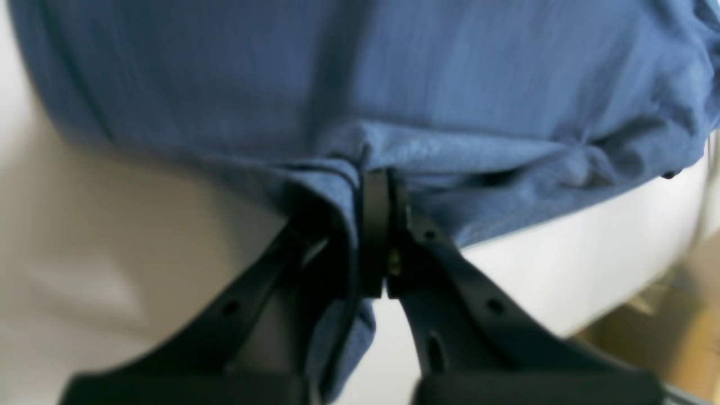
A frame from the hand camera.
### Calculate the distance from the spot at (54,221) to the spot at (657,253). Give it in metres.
0.468 meters.

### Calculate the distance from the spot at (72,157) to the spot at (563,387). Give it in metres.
0.196 meters.

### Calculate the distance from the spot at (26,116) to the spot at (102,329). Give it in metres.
0.106 meters.

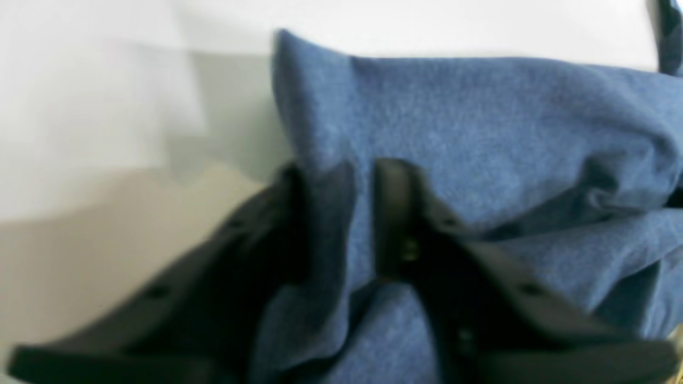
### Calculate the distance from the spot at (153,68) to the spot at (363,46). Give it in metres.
0.084 meters.

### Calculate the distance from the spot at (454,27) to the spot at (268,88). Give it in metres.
0.105 meters.

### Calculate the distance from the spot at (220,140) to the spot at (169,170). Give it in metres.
0.020 meters.

